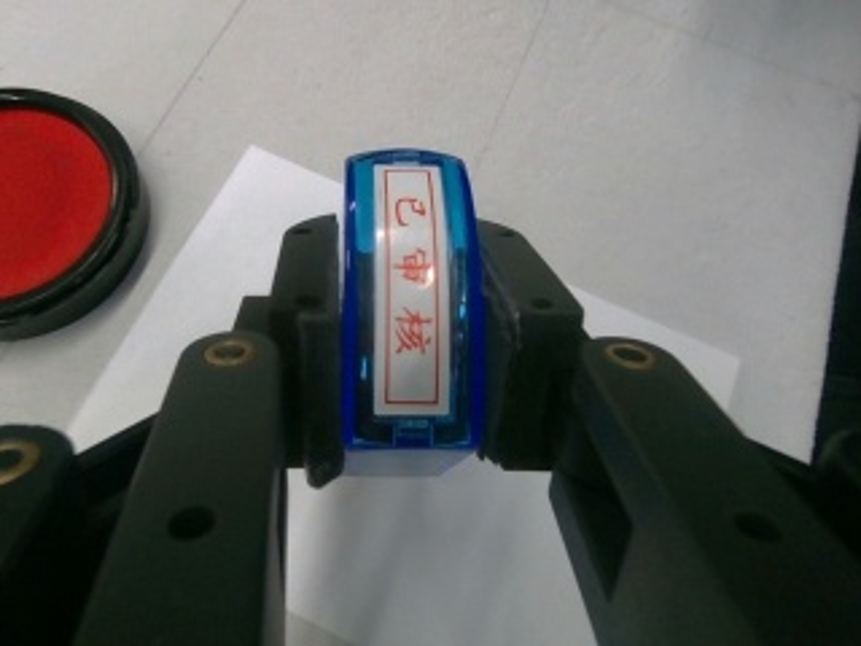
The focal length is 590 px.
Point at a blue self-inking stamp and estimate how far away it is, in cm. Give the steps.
Position in the image: (410, 257)
Edges: (413, 152), (413, 448)
Span in pixels = 448 - 152 = 296 px
True span ≈ 4.3 cm
Distance from the camera = focal length * true span / span in pixels = 590 * 4.3 / 296 = 8.6 cm
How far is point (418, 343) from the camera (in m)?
0.080
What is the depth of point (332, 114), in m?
0.176
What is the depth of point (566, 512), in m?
0.081
